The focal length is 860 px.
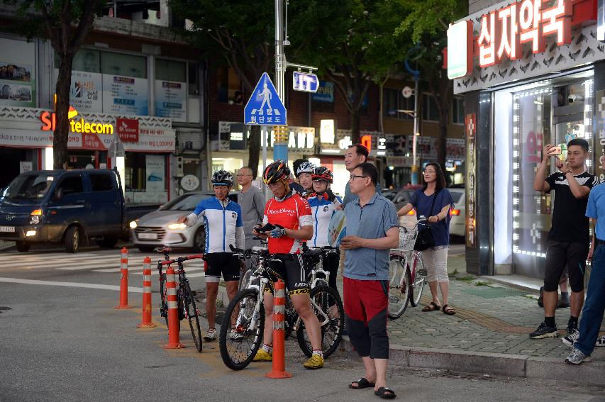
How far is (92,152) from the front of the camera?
3191cm

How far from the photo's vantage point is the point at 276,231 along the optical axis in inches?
309

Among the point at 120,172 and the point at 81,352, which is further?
the point at 120,172

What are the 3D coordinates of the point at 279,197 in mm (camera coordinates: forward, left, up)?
(8234, 224, 34)

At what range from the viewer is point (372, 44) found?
3544 cm

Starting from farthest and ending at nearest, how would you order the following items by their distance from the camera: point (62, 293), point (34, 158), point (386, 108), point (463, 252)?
point (386, 108) > point (34, 158) > point (463, 252) > point (62, 293)

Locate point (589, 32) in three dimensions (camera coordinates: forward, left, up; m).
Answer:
(11.20, -3.73, 2.18)

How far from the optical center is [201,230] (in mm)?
21000

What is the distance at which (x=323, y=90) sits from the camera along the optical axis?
43.5 meters

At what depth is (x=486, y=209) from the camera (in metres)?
14.3

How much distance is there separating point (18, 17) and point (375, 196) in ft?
82.1

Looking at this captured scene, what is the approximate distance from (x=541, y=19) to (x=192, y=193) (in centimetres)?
1230

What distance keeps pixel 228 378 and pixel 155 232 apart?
13142 millimetres

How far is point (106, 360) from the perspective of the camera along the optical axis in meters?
8.33

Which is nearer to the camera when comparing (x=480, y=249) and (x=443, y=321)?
(x=443, y=321)

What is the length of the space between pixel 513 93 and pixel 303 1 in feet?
56.2

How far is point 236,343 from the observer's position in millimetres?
7957

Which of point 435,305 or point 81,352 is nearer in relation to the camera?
point 81,352

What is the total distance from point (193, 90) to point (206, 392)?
30.1 metres

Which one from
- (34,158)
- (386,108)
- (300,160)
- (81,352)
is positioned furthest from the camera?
(386,108)

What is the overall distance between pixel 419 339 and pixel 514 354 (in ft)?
4.04

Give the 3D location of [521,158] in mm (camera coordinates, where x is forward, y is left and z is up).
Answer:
(13961, -3552, 690)

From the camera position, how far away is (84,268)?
17.3m
